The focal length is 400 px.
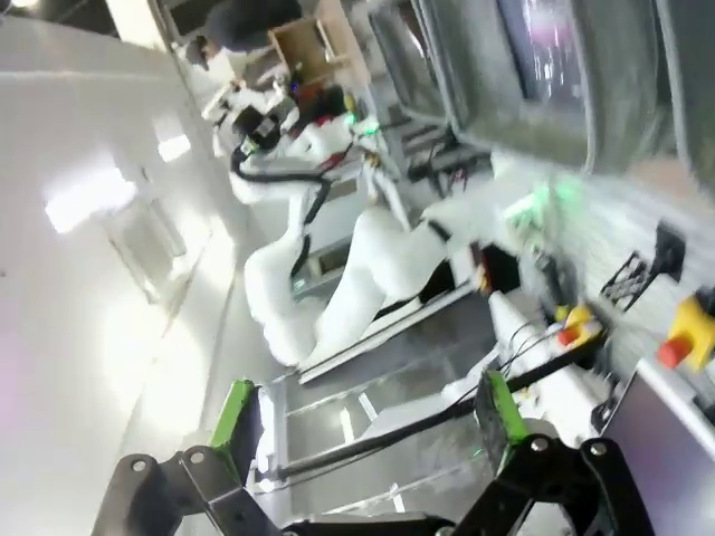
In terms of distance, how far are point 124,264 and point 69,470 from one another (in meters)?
1.394

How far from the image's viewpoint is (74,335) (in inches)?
65.50

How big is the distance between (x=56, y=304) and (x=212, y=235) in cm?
235.5

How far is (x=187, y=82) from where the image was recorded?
4.551 metres

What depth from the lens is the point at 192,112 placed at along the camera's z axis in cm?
455.7

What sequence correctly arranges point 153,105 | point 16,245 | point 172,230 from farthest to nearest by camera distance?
point 153,105 > point 172,230 > point 16,245

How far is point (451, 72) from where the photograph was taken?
44.1 centimetres

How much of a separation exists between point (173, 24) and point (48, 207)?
3840mm

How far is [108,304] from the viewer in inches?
79.38

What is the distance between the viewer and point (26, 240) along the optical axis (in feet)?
4.995

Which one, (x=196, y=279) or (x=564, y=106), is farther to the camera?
(x=196, y=279)

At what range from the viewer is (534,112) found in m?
0.408

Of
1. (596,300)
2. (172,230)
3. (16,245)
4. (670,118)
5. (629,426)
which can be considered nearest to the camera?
(670,118)

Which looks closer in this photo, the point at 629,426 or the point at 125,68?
the point at 629,426

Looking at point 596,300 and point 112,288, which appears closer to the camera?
point 596,300

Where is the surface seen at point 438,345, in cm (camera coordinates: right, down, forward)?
(82.7, 72.0, 408.5)

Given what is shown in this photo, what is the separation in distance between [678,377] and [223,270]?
385.1 cm

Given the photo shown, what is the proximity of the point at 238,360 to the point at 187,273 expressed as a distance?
90.2 centimetres

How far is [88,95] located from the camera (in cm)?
238.4

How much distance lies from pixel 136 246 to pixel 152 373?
0.912 metres

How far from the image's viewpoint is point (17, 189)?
1.519 m

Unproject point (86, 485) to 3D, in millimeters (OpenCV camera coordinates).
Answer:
(-1204, 929, 1336)

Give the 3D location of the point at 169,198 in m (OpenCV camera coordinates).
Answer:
(-1.658, -0.680, 3.253)
